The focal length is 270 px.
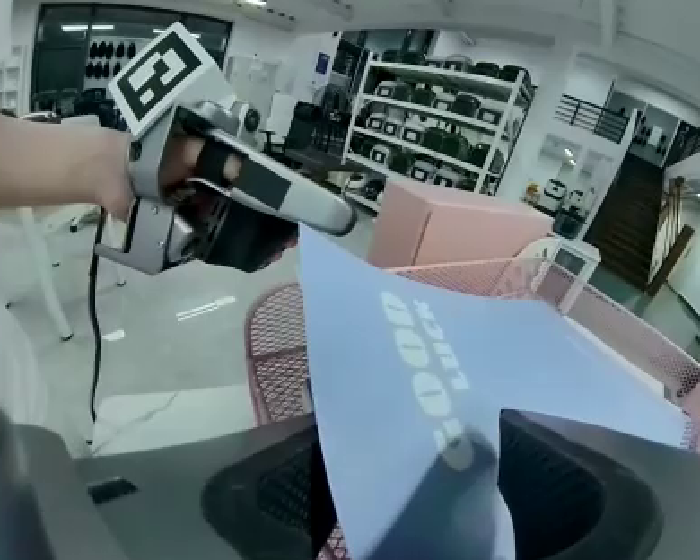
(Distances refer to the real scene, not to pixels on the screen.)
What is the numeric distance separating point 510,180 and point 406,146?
4.210 ft

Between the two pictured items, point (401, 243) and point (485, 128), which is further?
point (485, 128)

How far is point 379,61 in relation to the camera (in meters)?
2.818

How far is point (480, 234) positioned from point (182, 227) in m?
0.233

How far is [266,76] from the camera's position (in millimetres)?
4783

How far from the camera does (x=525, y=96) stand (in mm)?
1934

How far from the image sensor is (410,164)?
120.50 inches

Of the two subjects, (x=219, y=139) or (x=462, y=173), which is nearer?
(x=219, y=139)

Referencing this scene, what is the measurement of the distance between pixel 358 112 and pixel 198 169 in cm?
386.3

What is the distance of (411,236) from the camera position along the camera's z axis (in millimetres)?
188

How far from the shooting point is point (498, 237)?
0.229 metres

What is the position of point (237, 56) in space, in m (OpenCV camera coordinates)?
(-2.310, -3.997, 4.217)

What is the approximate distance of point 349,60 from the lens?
6021 mm

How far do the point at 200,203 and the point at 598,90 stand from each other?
362.43 inches

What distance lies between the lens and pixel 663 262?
2.275m

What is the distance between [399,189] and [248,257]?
133 millimetres

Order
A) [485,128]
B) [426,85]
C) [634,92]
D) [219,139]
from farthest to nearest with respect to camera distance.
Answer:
[634,92] → [426,85] → [485,128] → [219,139]

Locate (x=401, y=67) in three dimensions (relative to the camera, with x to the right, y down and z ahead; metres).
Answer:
(0.453, -2.486, 2.652)

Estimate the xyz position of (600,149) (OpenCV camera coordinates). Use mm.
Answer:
(6247, -3530, 4630)

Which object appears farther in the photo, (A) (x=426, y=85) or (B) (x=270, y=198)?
(A) (x=426, y=85)

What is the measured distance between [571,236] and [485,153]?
1186 millimetres

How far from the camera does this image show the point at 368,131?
3346 mm

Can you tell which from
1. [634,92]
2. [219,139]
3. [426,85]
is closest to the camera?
[219,139]
